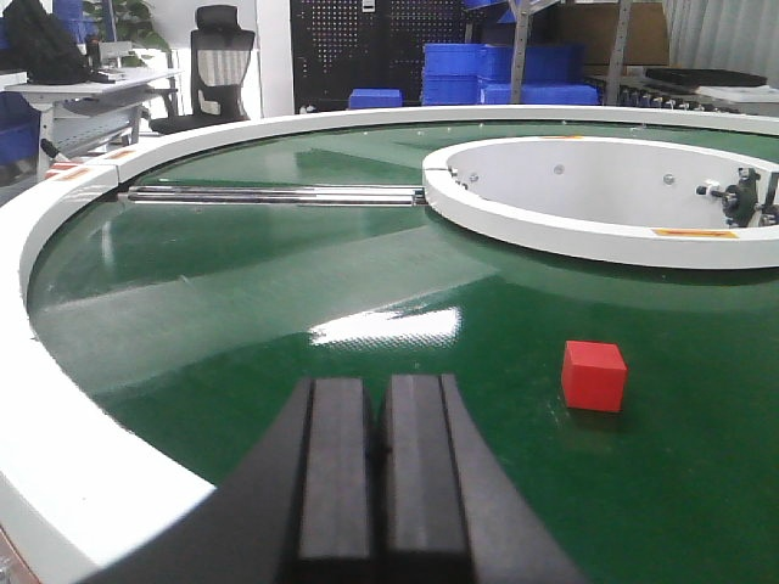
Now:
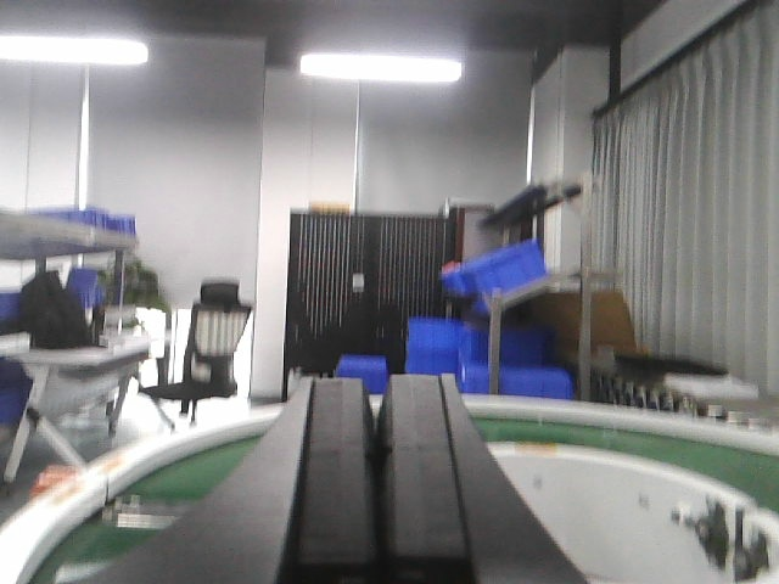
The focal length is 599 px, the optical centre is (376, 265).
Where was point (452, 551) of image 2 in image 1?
on the gripper
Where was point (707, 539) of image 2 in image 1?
[734, 205]
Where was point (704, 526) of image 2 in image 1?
[732, 194]
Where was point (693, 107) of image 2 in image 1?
out of view
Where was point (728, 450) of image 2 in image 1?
[762, 139]
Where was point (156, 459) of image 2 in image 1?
[166, 151]
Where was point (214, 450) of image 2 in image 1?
[226, 149]
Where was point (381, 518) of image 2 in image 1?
on the gripper
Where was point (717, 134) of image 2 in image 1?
out of view
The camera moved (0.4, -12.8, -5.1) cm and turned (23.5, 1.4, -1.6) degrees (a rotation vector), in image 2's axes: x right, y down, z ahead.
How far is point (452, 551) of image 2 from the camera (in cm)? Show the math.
In image 1: it moves with the camera, so can't triangulate
Depth ≈ 7.4 cm
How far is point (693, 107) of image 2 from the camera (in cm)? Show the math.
In image 1: out of view, so can't triangulate
Depth ≈ 341.3 cm
